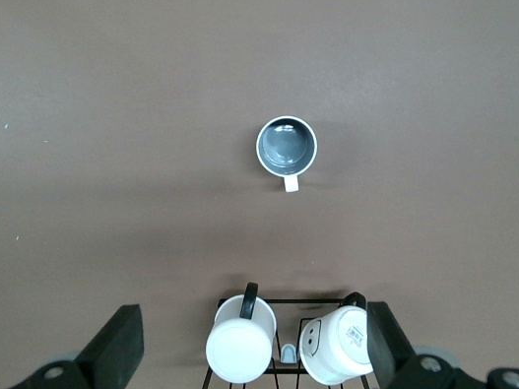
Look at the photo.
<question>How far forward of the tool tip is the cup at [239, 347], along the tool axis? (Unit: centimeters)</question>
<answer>30.5</answer>
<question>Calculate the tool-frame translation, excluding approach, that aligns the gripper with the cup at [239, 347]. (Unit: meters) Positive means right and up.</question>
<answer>[-0.039, -0.205]</answer>
